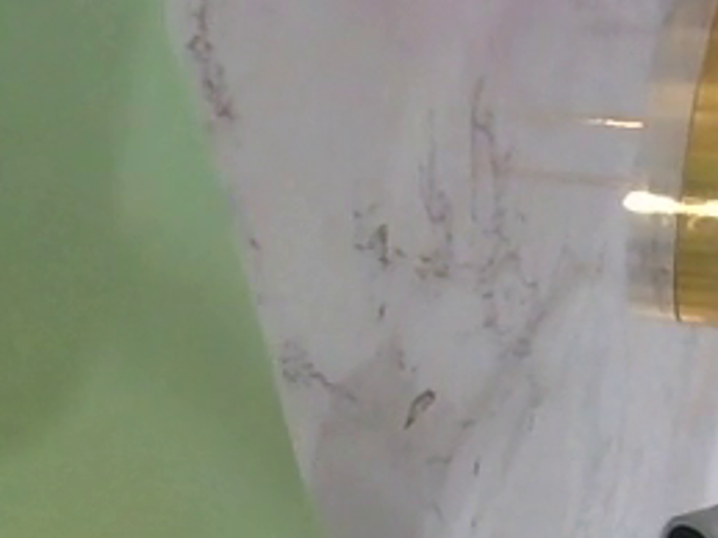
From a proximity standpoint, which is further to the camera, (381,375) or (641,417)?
(641,417)

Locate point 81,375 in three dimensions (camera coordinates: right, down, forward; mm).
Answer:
(-21, 8, 81)

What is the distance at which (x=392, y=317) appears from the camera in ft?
0.642

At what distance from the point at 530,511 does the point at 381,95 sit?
0.568 ft

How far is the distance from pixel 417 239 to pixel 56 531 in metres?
0.129

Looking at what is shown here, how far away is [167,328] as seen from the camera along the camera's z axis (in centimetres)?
8.7

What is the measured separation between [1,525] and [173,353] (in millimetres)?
19

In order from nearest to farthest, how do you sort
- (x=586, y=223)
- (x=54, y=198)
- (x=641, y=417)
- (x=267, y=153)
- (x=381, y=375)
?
1. (x=54, y=198)
2. (x=267, y=153)
3. (x=381, y=375)
4. (x=586, y=223)
5. (x=641, y=417)

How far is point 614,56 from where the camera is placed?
32.5cm

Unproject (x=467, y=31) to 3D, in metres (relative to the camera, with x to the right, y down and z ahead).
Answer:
(0.019, -0.044, 0.211)

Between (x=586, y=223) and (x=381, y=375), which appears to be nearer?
(x=381, y=375)

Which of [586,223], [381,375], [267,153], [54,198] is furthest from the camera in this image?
[586,223]

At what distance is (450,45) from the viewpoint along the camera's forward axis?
0.204 meters

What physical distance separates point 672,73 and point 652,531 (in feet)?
0.820

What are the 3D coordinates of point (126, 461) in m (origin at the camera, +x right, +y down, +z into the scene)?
(-0.019, 0.015, 0.084)

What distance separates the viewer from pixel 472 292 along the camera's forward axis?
23.6 centimetres

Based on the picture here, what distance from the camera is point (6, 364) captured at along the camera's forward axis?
0.077 meters

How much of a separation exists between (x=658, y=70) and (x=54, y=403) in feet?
1.120

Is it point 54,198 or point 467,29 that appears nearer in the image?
point 54,198

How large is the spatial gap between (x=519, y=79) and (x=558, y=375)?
0.349 feet

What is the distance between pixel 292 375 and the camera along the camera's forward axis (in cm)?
16.2

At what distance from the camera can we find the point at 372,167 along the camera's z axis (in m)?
0.179

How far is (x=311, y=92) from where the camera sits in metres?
0.156
